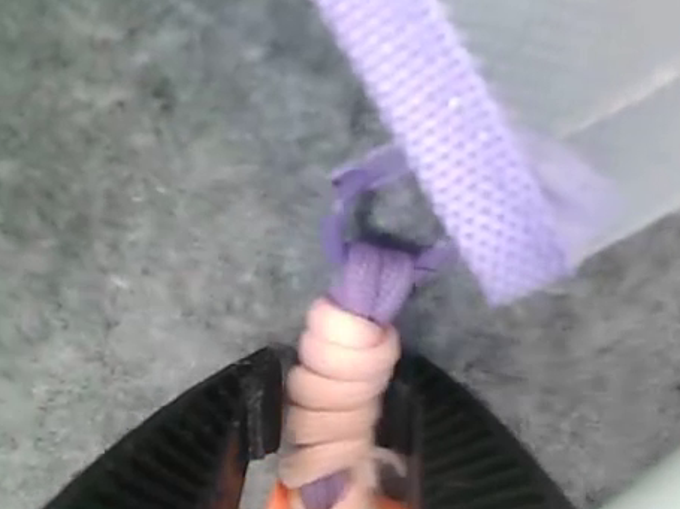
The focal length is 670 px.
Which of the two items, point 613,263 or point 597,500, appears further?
point 597,500

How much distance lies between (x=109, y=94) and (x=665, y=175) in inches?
3.42

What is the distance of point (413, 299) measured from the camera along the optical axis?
0.381ft

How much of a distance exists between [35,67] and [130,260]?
0.033 m

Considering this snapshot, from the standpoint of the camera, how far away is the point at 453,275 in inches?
4.51

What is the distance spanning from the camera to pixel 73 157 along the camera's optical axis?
0.346 ft

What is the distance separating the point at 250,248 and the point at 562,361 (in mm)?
59

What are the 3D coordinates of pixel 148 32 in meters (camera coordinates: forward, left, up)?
(0.098, 0.028, 0.032)

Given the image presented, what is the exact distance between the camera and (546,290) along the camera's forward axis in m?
0.116

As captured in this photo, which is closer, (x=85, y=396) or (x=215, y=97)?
(x=215, y=97)

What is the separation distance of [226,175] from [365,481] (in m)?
0.056

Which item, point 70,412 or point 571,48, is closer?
point 571,48

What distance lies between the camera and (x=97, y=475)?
0.092 m

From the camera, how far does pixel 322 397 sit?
11.0cm

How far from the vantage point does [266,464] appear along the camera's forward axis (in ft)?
0.430

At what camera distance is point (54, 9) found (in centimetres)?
9.7

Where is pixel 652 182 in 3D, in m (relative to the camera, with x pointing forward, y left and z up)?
(0.108, -0.049, 0.011)

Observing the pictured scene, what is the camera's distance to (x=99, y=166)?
0.106m

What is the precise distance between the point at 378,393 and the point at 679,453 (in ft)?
0.189

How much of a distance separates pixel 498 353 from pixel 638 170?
0.126 ft

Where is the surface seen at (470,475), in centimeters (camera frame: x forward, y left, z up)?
(9.3, -1.8, -3.1)
